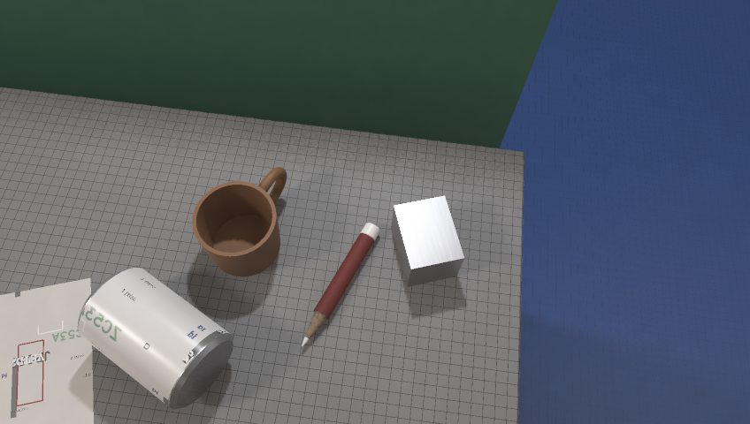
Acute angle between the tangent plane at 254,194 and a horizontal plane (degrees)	88
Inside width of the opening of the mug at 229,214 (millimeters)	67
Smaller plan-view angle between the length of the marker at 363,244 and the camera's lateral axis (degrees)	62
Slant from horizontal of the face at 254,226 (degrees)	0
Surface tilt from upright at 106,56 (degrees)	0
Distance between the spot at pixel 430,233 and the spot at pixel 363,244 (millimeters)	69
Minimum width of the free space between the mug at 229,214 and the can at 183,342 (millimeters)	43
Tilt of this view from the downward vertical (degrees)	26
